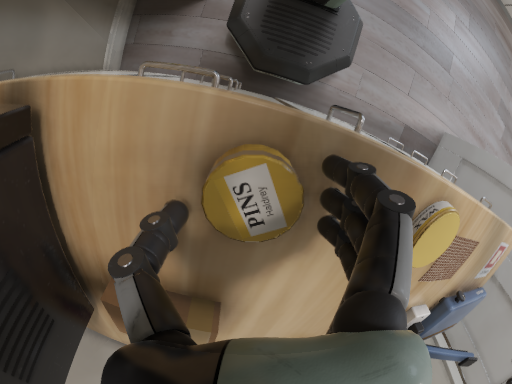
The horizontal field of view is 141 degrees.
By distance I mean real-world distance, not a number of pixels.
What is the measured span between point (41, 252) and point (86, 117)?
169mm

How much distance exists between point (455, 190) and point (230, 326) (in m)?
0.37

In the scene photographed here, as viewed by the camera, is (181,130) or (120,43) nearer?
(181,130)

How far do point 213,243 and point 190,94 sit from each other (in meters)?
0.13

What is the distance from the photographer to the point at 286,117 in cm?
13.3

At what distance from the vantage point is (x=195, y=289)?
22.4 centimetres

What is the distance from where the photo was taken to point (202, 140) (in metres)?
0.14

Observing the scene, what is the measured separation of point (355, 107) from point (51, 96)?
45.80 inches

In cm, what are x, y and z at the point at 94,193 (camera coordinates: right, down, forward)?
(-15.6, 0.1, 15.8)

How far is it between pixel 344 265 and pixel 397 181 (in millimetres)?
105

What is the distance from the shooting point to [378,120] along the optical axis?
980mm

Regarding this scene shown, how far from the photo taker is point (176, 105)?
0.414ft

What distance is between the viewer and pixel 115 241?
187 millimetres

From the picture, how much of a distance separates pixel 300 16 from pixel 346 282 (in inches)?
32.06

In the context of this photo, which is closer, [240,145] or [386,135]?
[240,145]

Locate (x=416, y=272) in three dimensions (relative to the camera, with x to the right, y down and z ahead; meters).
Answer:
(0.245, 0.123, 0.234)

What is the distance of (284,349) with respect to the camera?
2.9 centimetres

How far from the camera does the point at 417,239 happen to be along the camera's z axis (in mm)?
169

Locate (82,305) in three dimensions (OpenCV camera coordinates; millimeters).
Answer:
(-286, 187, 220)

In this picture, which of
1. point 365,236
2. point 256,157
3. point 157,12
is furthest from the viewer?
point 157,12

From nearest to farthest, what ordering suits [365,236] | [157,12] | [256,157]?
[365,236] → [256,157] → [157,12]

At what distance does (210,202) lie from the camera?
0.13 meters
